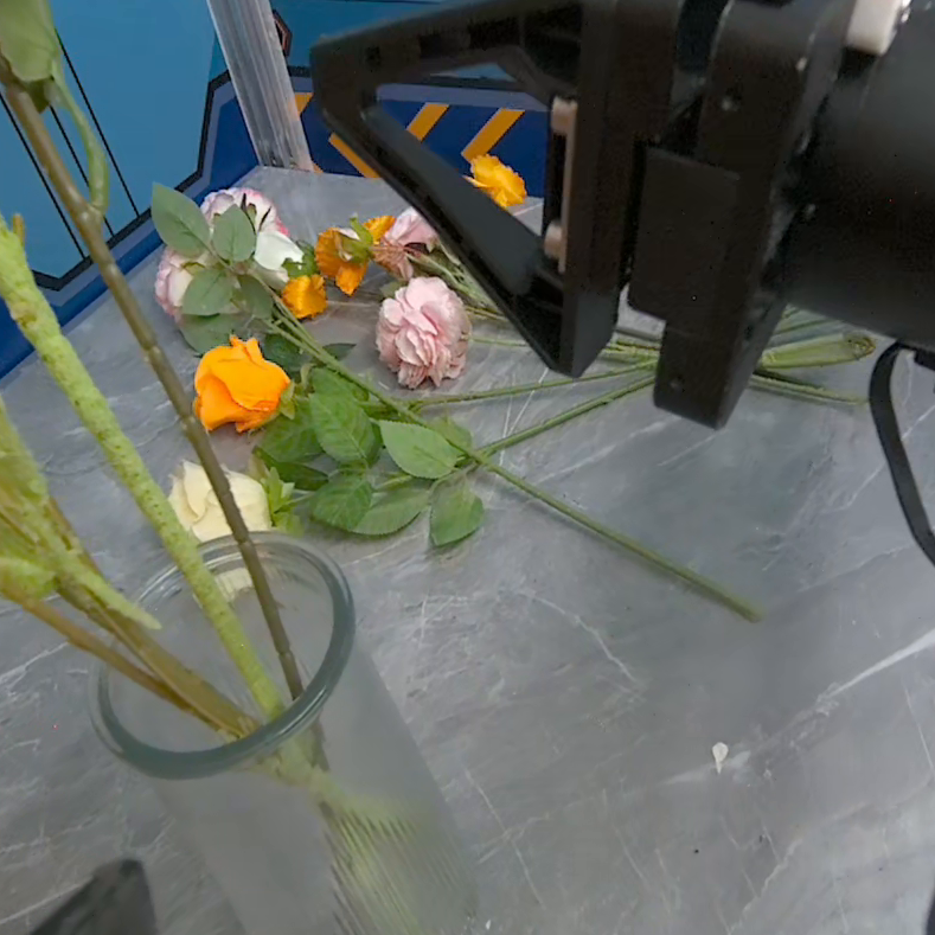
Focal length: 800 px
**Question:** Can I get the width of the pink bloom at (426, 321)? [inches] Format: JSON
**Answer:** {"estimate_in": 2.6}

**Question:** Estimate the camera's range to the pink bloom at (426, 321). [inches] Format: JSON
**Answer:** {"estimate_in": 22.2}

